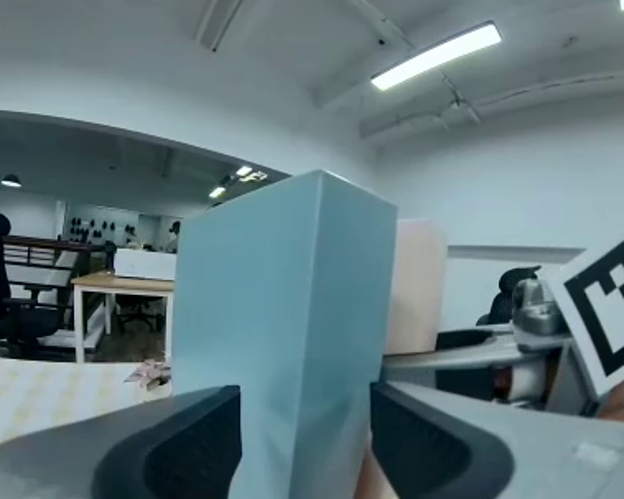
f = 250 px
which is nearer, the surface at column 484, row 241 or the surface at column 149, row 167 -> The surface at column 484, row 241 is nearer the lens.
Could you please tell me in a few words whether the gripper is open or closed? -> Partly open, around an object
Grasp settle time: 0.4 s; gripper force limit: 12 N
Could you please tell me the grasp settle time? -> The grasp settle time is 0.4 s.
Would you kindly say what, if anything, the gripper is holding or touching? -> The gripper appears to be holding a light blue box between its dark fingers.
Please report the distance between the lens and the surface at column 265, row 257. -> Estimated at 0.11 m.
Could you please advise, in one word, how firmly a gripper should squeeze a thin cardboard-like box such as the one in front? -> Gently
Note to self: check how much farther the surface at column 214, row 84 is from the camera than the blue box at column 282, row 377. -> Around 2.30 m deeper.
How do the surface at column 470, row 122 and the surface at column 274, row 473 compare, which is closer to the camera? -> The surface at column 274, row 473 is nearer.
